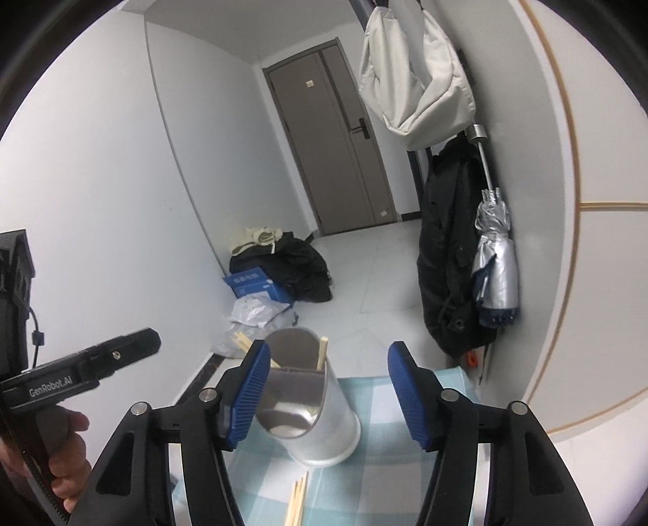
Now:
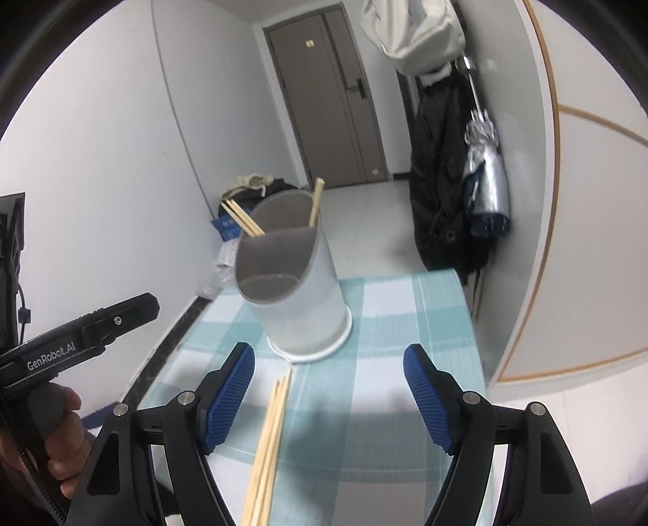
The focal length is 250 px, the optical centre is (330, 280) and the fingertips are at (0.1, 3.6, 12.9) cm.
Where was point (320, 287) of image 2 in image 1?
[331, 412]
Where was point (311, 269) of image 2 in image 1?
[323, 403]
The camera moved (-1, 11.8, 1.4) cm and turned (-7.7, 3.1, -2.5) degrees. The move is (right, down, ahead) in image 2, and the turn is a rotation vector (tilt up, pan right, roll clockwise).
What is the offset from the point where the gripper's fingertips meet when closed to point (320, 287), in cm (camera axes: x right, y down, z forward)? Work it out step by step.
Same point in image 1: (331, 412)
Lens distortion: too large to triangulate
Depth ≈ 24.9 cm
Right of the camera = (x - centre x) × depth / focal length = (320 - 330) × 24.9 / 250 = -1.0 cm
Down from the camera = (y - centre y) × depth / focal length = (287 - 280) × 24.9 / 250 = 0.7 cm
Offset = (right, down, depth) - fingertips = (-1.0, 0.7, 24.9) - (0.1, 3.6, 12.9) = (-1.1, -2.9, 12.0) cm
If I closed now, would that point be between the fingertips? no
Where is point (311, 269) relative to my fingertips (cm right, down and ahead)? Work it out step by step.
Same point in image 1: (323, 403)
Lens distortion: too large to triangulate
Depth ≈ 23.2 cm
Right of the camera = (x - centre x) × depth / focal length = (311 - 330) × 23.2 / 250 = -1.8 cm
Down from the camera = (y - centre y) × depth / focal length = (269 - 280) × 23.2 / 250 = -1.0 cm
Offset = (right, down, depth) - fingertips = (-1.8, -1.0, 23.2) - (0.1, 3.6, 12.9) = (-1.9, -4.6, 10.3) cm
If I closed now, would that point be between the fingertips? no
